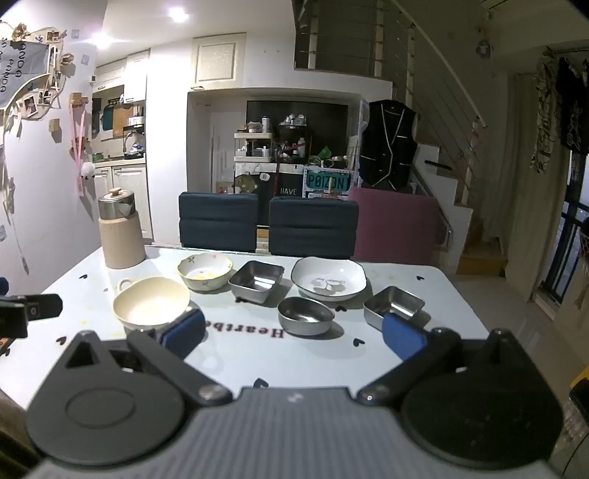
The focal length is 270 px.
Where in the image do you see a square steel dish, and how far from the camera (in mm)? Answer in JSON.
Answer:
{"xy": [257, 281], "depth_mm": 734}

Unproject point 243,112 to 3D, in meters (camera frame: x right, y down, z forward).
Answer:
(-0.492, -1.386, 2.466)

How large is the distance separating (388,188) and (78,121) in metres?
2.201

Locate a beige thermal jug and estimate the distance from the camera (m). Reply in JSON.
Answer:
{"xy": [120, 230], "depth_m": 0.697}

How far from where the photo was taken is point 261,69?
185.7 centimetres

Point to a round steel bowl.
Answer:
(306, 315)

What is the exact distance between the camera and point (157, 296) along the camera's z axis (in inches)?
23.65

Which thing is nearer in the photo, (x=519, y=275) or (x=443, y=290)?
(x=443, y=290)

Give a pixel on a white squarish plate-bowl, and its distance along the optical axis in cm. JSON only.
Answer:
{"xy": [328, 278], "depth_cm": 76.5}

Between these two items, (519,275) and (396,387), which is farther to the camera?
(519,275)

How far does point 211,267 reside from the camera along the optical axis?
76.4cm

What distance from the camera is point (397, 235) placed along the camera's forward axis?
2.123 meters

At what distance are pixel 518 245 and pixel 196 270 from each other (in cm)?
305.3

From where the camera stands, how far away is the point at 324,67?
186.2 cm

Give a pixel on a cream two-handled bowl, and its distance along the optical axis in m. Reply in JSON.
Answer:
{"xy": [151, 303], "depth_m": 0.589}

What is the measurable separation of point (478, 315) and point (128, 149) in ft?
12.076

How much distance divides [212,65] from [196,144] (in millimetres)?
777

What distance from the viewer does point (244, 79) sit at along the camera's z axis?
1.900 m

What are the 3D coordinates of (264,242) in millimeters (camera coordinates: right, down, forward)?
(-253, -81, 2518)

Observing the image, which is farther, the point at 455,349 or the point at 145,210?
the point at 145,210

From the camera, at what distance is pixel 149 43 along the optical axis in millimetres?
1683

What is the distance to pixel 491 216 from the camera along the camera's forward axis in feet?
7.907

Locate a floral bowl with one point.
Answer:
(205, 271)
